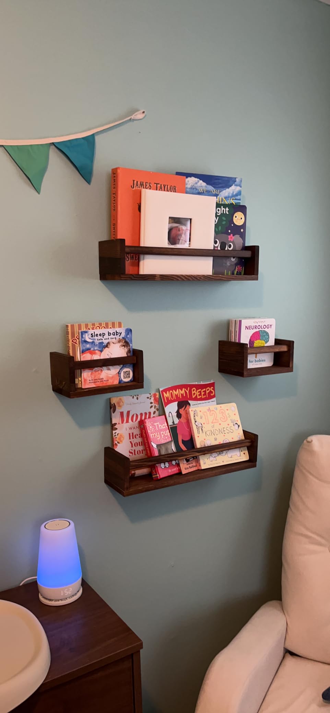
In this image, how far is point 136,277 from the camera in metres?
1.45

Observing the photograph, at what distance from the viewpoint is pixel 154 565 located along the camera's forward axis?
5.70 ft

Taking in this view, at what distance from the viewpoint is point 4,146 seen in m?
1.32

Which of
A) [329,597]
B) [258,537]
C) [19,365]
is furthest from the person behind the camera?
[258,537]

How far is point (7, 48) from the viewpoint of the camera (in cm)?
130

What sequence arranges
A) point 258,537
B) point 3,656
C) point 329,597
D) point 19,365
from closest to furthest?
point 3,656
point 19,365
point 329,597
point 258,537

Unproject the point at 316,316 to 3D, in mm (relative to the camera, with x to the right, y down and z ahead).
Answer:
(589, -157, 2084)

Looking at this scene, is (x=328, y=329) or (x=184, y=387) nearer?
(x=184, y=387)

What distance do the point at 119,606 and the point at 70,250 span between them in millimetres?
1097

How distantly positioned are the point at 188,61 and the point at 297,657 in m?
1.90

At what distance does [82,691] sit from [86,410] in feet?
2.26

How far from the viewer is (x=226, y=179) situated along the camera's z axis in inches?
65.7

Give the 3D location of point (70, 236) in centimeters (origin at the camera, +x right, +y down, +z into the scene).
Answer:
(-26, -33, 145)

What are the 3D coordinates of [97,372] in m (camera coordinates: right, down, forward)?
(-0.18, 0.04, 1.43)

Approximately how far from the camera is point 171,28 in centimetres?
157

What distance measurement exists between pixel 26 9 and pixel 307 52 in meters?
1.05

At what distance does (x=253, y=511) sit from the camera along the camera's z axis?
2.00 m

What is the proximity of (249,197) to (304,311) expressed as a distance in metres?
0.50

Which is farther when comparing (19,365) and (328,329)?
(328,329)

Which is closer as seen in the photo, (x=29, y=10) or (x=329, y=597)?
(x=29, y=10)

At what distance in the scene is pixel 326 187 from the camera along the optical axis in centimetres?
204

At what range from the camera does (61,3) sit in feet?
4.48

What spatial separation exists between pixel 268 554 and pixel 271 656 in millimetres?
515
